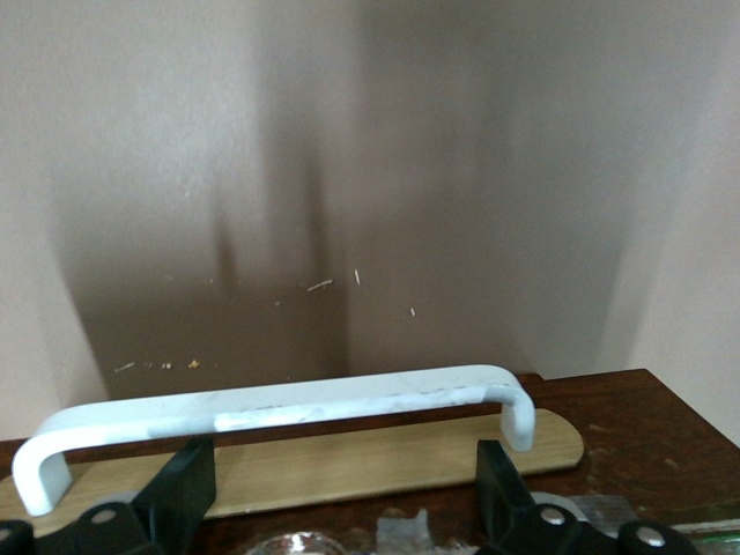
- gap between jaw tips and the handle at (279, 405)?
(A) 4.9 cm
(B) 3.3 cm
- (B) 3.3 cm
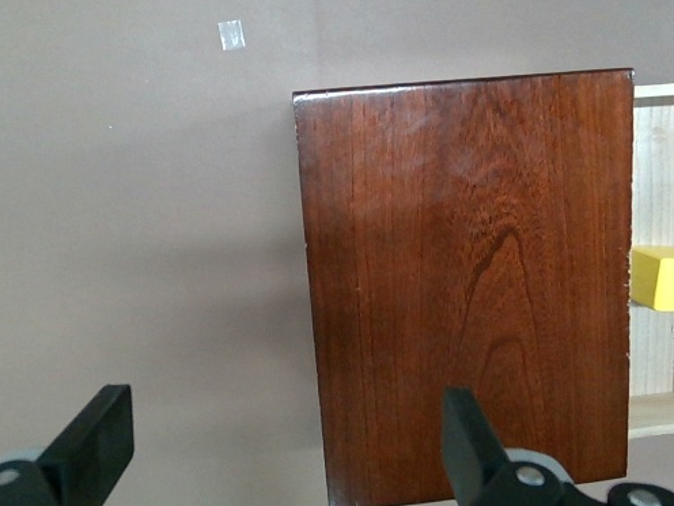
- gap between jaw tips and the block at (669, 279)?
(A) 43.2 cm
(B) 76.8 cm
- (A) 43.2 cm
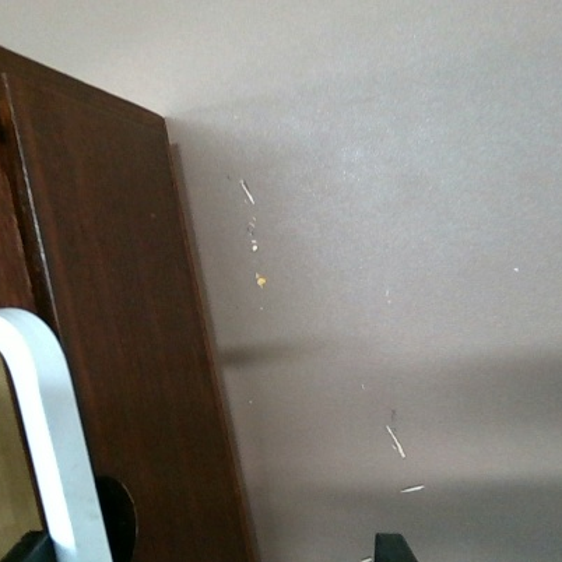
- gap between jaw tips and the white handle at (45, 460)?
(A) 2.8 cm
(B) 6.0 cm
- (B) 6.0 cm
